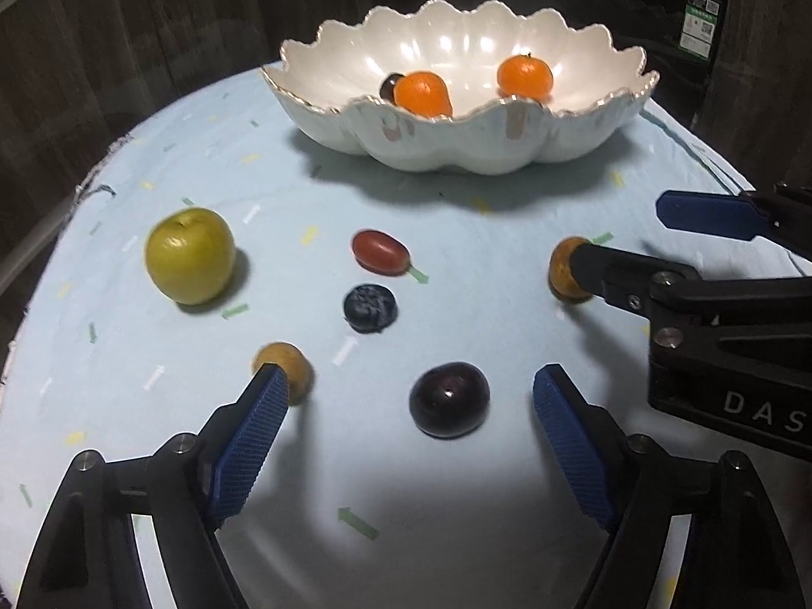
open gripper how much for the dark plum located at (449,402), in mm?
~28 millimeters
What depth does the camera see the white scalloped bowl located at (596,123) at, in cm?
~16.2 centimeters
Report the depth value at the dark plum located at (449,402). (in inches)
~4.5 inches
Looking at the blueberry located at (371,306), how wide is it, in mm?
~23 millimeters
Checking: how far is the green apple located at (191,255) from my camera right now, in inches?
~5.8 inches
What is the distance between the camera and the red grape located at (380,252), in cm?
~17.2 centimeters
